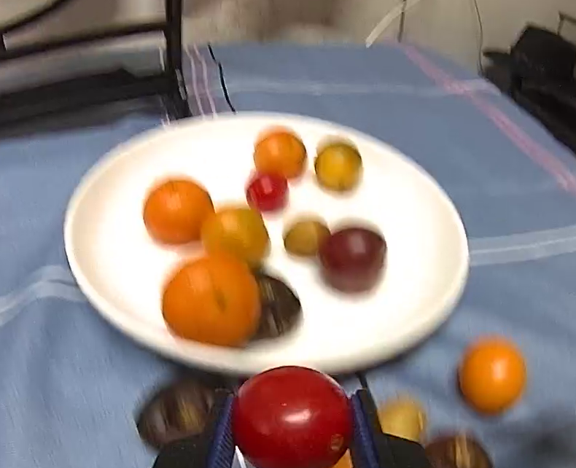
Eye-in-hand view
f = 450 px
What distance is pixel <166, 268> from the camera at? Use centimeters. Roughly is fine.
27

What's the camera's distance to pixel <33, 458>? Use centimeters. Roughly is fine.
17

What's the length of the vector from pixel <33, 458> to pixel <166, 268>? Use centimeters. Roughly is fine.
14

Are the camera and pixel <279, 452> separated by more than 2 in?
Yes.

